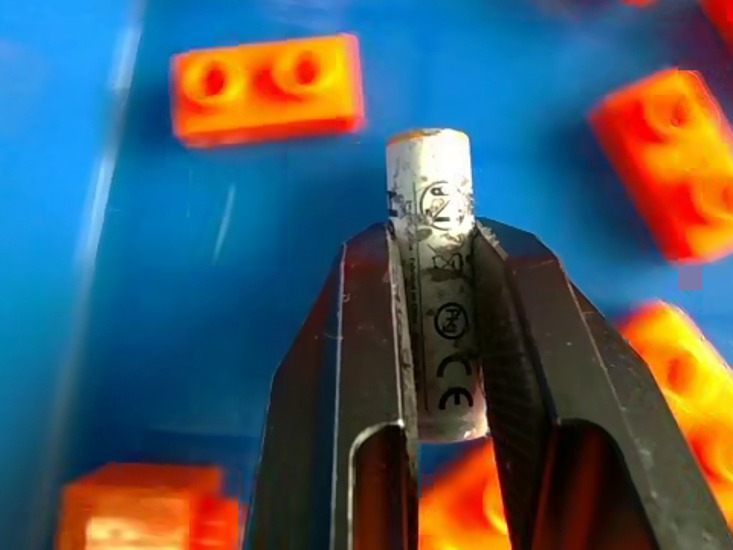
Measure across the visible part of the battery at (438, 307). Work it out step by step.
Actual span ≈ 4.9 cm
Opposite edges: (425, 131), (449, 441)
Apparent span = sqrt((449 - 425)^2 + (441 - 131)^2) = 311 px
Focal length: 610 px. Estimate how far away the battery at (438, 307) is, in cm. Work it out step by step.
Distance from the camera = focal length * actual span / apparent span = 610 * 4.9 / 311 = 9.6 cm
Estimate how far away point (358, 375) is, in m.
0.07
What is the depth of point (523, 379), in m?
0.07
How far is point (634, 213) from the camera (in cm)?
11.9
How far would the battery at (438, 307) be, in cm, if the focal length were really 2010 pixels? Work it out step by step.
Distance from the camera = focal length * actual span / apparent span = 2010 * 4.9 / 311 = 31.7 cm
